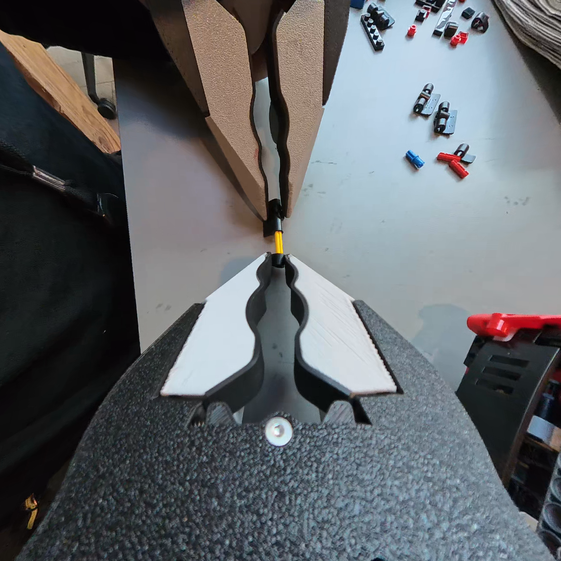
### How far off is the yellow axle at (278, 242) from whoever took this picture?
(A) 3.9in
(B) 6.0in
(B) 6.0in

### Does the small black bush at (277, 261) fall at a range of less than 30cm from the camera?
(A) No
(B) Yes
(B) Yes

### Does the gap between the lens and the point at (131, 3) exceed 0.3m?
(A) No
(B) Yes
(A) No

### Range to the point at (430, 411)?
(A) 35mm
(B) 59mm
(B) 59mm

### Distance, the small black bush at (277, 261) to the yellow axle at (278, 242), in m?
0.013m

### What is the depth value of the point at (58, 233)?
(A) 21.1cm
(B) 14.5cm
(B) 14.5cm

